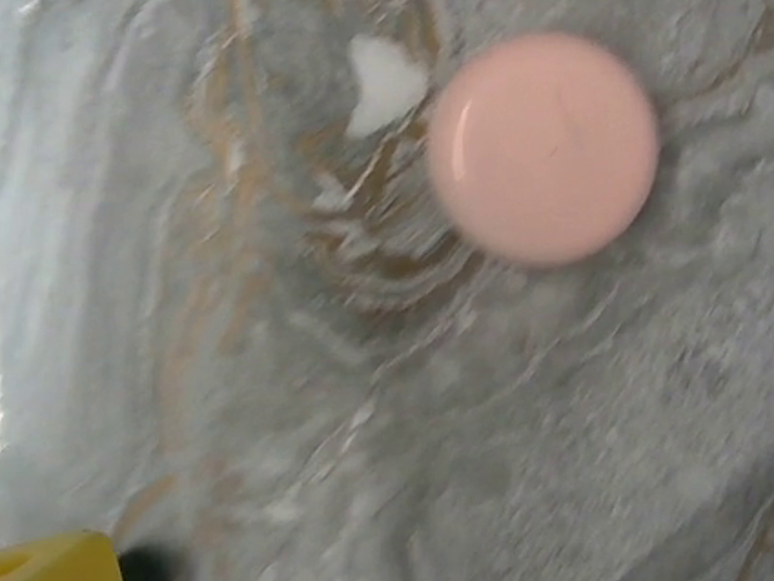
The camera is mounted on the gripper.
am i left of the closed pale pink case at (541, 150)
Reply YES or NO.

YES

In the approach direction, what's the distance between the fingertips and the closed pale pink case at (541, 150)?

0.074 metres

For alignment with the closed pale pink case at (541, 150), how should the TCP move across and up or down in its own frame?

right 0.017 metres and up 0.032 metres

